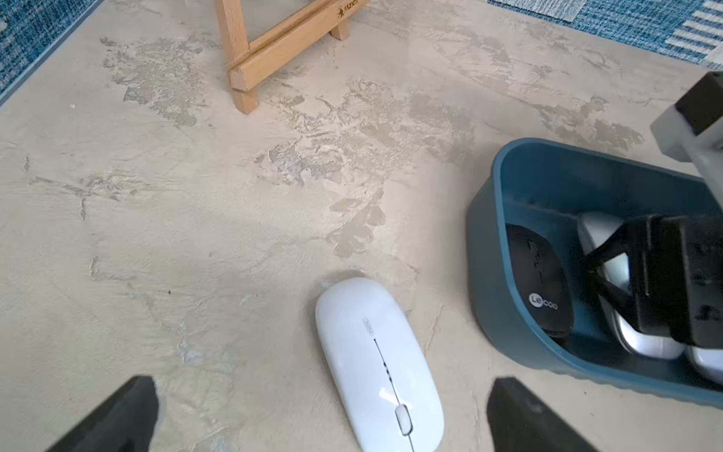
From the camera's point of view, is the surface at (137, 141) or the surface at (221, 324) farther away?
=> I think the surface at (137, 141).
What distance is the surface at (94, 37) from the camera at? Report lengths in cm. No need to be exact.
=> I'd estimate 31 centimetres.
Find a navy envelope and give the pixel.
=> This image doesn't seem to have a navy envelope in it.
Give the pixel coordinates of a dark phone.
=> I can't answer that: there isn't a dark phone in the photo.
